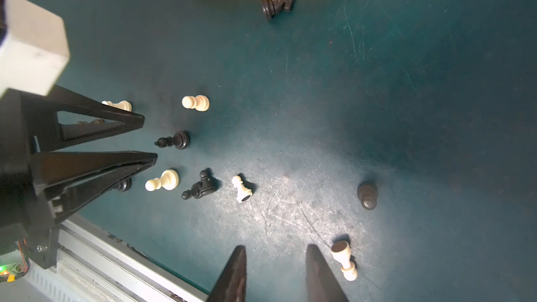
Gripper's leading side when heading for the fallen white pawn, camera view: left or right? Answer in JSON. Answer: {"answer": "right"}
Does a band rising from the image's bottom edge touch the black knight before it touches the fallen white pawn? Answer in JSON. Answer: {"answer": "no"}
Printing this photo line by line beginning at the top, would the black knight start printing earlier than the fallen white pawn? Answer in JSON. Answer: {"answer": "yes"}
